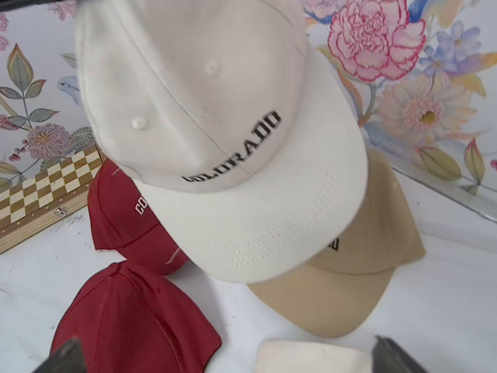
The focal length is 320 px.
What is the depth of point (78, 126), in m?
0.76
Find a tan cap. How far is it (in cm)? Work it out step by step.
Pixel: (325, 295)
Edges: (290, 321), (403, 194)
Apparent size = √((403 − 290)² + (321 − 194)²) = 170 px
Actual size ≈ 19.6 cm
Distance from the camera = focal length × actual size ÷ apparent size = 320 × 19.6 ÷ 170 = 36.9 cm
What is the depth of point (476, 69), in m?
0.40
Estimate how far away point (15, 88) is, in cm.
64.7
